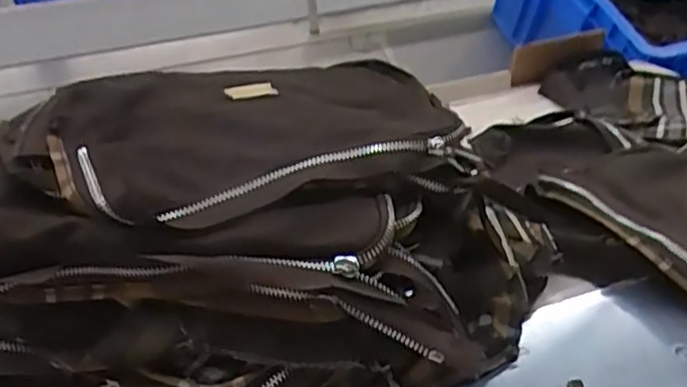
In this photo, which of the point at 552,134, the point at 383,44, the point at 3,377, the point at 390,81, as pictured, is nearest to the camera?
the point at 3,377

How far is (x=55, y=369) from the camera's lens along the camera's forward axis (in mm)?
349

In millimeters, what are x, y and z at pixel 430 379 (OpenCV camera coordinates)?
(51, 108, 393)

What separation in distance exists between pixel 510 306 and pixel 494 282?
0.018 m

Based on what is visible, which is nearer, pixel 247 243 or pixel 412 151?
pixel 247 243

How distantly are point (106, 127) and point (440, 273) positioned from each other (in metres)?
0.209

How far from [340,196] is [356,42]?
0.770 m

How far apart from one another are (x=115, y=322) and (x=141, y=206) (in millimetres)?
61

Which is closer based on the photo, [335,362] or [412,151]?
[335,362]

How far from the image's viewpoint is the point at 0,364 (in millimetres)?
359

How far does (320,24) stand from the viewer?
1097 mm

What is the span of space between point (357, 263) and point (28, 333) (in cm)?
17.7

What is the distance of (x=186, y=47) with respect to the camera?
1048 millimetres

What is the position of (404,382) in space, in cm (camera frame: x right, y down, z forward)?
(3.6, 11.0, 39.3)

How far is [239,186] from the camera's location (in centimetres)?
35.6

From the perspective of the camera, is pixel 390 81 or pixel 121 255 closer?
pixel 121 255

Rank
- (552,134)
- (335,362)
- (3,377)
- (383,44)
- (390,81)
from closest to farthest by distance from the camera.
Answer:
(335,362) < (3,377) < (390,81) < (552,134) < (383,44)

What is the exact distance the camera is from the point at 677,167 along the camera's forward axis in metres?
0.552

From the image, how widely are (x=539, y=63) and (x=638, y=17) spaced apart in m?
0.353

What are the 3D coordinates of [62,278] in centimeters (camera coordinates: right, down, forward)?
(-14.4, 4.4, 34.6)

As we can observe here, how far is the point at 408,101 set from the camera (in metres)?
0.458

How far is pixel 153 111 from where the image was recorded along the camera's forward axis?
425 millimetres

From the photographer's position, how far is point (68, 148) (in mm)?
375
